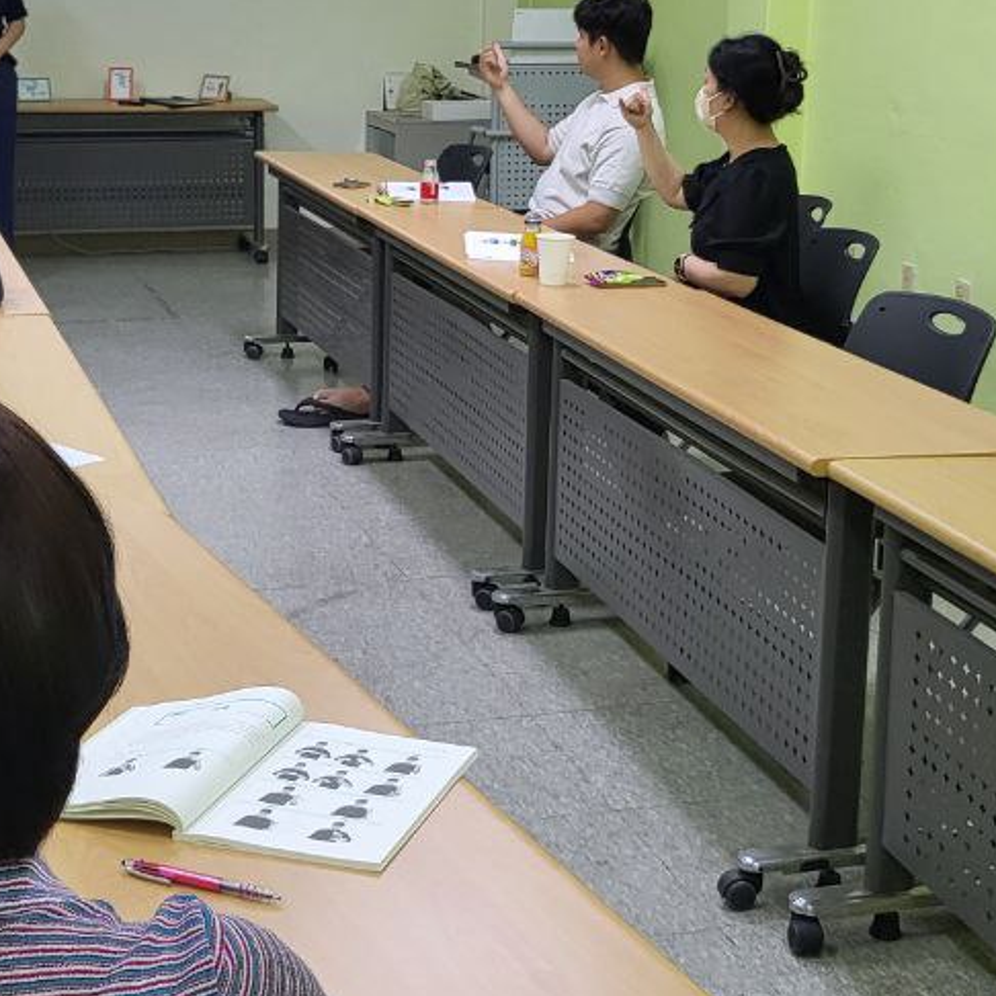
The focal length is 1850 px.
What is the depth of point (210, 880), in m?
1.521
